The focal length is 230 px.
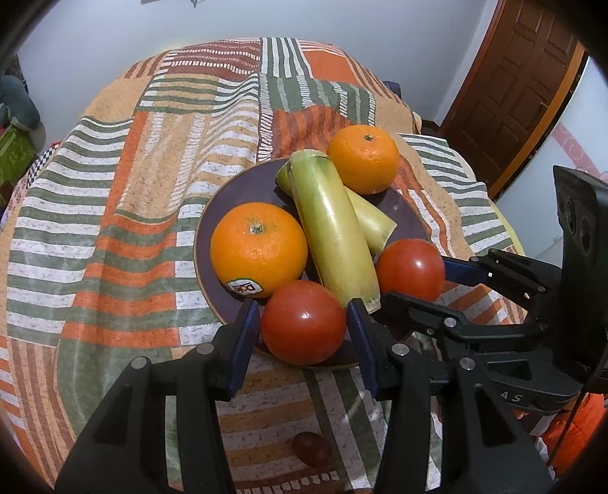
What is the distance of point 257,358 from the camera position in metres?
0.133

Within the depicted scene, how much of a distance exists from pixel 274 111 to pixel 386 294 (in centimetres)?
27.4

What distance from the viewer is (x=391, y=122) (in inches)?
15.48

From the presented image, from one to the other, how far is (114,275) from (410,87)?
200.9 cm

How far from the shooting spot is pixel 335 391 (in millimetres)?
127

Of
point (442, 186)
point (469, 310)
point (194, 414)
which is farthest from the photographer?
point (442, 186)

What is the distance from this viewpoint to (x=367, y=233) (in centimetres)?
16.6

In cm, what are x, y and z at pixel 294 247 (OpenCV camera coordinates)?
(-0.6, 0.2, 13.9)

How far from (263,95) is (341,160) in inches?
8.35

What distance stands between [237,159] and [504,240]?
367 millimetres

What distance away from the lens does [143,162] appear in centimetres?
20.2

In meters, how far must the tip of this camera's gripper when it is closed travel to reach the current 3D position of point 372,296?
0.043

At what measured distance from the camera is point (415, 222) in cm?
20.2

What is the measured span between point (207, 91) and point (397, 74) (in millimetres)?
1581

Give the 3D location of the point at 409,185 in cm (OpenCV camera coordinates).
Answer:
(12.0, -6.8, 24.4)

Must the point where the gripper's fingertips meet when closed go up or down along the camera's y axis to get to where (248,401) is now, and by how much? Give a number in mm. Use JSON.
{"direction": "down", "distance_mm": 61}

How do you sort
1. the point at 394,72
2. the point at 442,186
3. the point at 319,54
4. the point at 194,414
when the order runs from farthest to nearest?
1. the point at 394,72
2. the point at 319,54
3. the point at 442,186
4. the point at 194,414

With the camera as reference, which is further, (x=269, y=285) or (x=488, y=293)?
(x=488, y=293)

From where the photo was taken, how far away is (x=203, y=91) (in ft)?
0.943

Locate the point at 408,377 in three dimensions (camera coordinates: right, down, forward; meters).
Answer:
(0.032, 0.042, 0.060)

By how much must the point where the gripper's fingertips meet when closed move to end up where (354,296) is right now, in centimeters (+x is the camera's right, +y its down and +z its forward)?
(2.9, -0.4, 0.4)

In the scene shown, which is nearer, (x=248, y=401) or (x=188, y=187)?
(x=248, y=401)

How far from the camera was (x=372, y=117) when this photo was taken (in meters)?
0.370

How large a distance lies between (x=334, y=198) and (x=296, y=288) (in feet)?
0.205

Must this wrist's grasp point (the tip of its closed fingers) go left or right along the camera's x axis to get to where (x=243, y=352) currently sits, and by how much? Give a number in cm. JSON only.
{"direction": "left", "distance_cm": 2.4}

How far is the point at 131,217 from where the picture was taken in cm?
16.6
